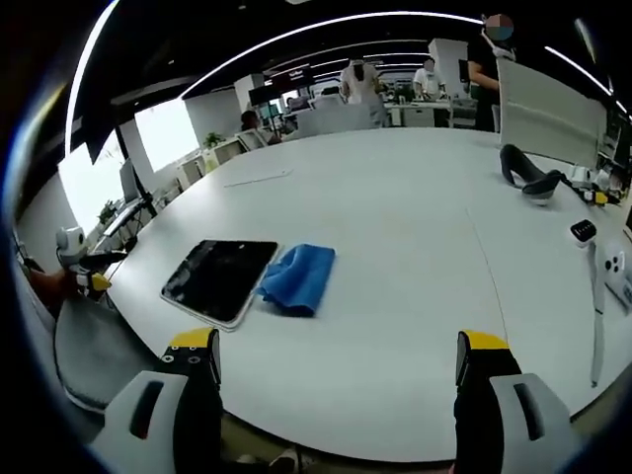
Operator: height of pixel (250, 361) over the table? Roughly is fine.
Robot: 0.00 metres.
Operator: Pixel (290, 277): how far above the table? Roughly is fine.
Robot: 0.03 metres.
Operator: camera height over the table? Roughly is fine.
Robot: 0.20 metres.
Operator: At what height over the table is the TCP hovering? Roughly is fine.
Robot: 0.08 metres.
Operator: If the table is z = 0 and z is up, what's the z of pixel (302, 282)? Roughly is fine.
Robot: 0.02 metres.
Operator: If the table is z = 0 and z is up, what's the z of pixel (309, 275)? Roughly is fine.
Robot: 0.02 metres.
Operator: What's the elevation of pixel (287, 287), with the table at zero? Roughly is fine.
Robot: 0.03 metres.
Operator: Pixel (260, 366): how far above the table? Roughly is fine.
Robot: 0.00 metres.
